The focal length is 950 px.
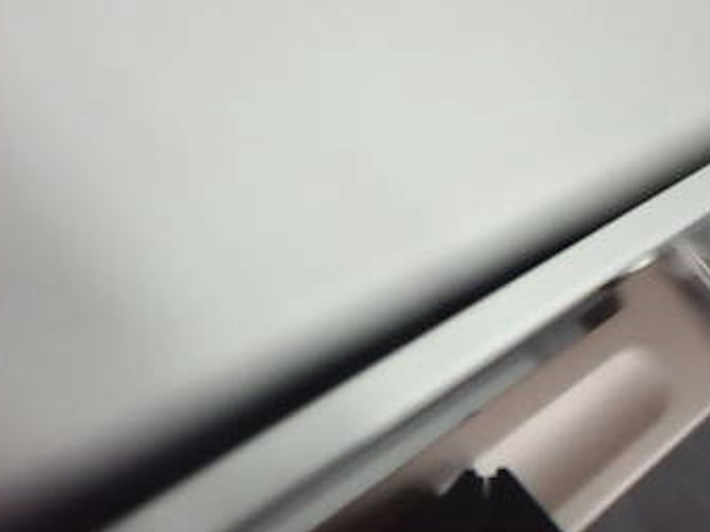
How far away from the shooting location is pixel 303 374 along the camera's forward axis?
0.111 metres

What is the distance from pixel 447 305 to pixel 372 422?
0.026 metres

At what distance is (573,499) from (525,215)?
1.65 inches

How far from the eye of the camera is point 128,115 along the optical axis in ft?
0.398

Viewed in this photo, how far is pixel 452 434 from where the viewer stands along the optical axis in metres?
0.129

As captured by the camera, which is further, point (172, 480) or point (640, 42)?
point (640, 42)

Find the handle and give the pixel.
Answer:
[629, 403]

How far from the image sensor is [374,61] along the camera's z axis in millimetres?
138

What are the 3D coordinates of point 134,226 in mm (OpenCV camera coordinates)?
(-25, -5, 114)

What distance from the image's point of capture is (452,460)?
0.129m

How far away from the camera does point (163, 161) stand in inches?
4.70

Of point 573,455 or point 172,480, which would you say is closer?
point 172,480

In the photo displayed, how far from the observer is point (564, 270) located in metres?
0.119

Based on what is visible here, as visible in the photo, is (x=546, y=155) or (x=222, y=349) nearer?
(x=222, y=349)

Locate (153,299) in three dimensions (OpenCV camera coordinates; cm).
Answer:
(-2.2, 0.4, 11.0)

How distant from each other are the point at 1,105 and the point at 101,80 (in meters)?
0.012

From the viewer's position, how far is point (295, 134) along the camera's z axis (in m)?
0.127
